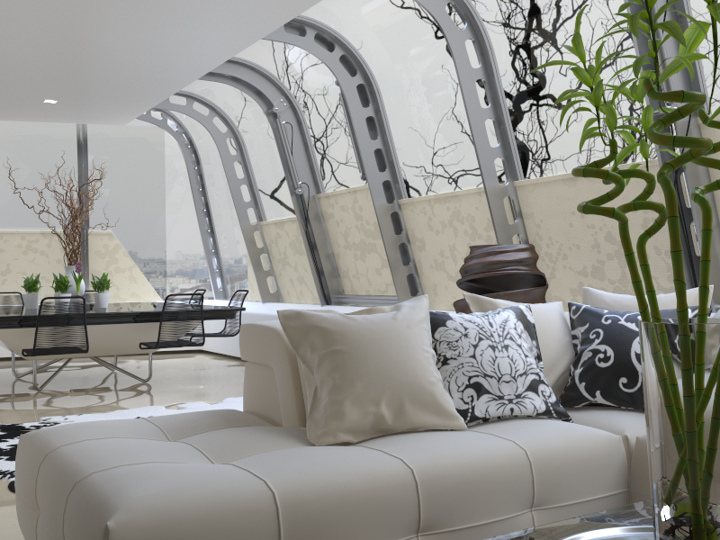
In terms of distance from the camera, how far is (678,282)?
1515 mm

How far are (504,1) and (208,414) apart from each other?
3.72 metres

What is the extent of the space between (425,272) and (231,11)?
9.56ft

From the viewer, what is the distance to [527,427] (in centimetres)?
286

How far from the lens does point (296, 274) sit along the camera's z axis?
9.50 metres

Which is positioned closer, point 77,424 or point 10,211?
point 77,424

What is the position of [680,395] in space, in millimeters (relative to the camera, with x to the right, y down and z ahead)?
(611, 239, 1517)

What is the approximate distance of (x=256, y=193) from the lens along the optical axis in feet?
32.4

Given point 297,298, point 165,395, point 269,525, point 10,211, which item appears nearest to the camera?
point 269,525

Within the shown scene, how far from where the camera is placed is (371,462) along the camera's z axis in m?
2.41

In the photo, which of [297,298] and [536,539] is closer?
[536,539]

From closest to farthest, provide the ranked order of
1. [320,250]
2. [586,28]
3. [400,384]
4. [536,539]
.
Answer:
[536,539] → [400,384] → [586,28] → [320,250]

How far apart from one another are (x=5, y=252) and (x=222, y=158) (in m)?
3.41

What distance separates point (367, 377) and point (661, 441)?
4.40 feet

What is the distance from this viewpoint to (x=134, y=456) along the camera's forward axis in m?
2.49

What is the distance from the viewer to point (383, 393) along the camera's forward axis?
2763mm

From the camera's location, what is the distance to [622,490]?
9.26 feet

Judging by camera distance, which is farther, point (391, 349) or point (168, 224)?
point (168, 224)

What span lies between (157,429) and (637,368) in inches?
73.9

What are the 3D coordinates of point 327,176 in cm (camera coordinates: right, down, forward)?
(-34, -98, 836)

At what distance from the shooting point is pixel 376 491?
231 cm

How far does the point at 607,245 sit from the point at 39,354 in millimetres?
4460

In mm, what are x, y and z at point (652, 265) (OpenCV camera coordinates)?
(1887, -26, 5149)
